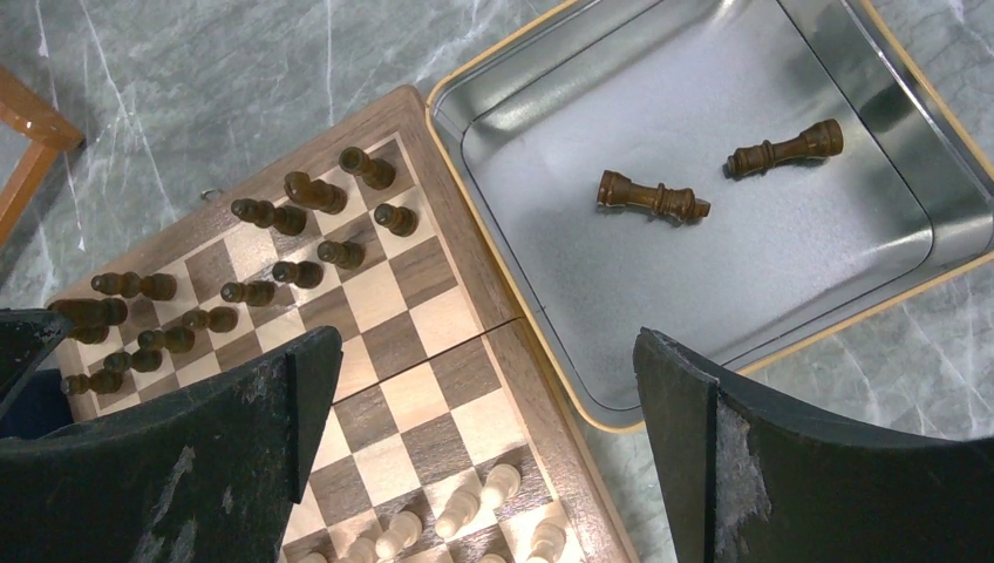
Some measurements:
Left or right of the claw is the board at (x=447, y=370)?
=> Left
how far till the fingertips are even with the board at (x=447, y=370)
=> ~52 mm
